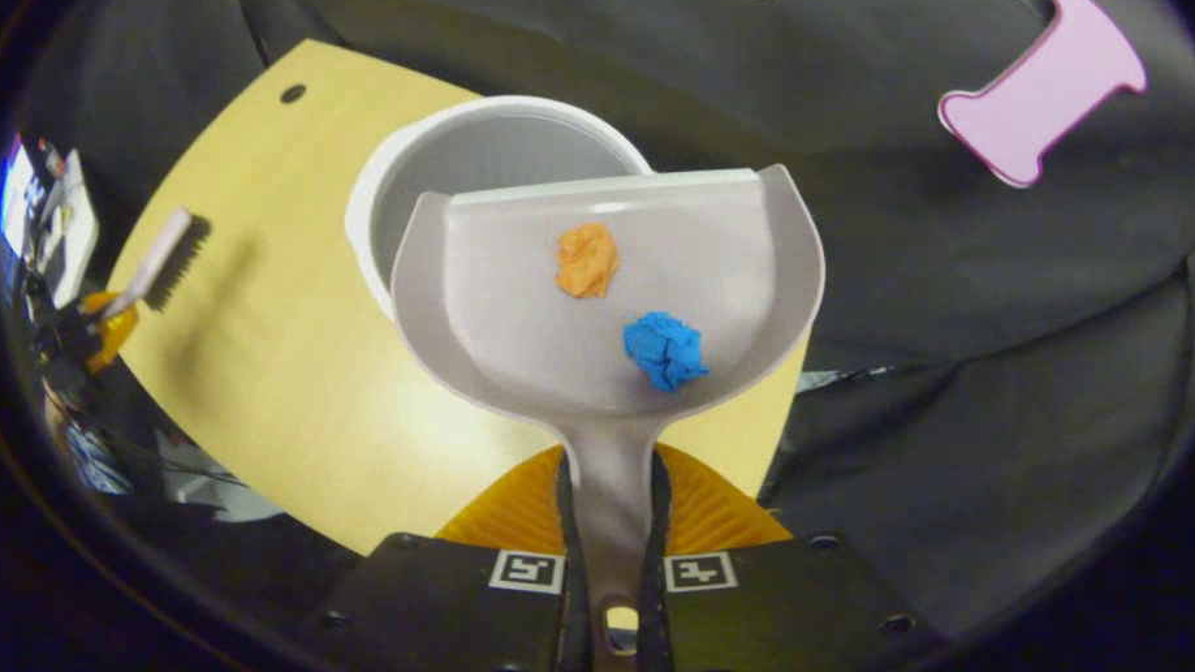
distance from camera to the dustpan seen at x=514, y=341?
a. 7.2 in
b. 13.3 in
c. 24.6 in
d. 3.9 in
a
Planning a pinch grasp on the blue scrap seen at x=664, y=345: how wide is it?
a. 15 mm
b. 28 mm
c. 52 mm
b
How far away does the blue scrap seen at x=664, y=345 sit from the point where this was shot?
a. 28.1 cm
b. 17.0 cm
b
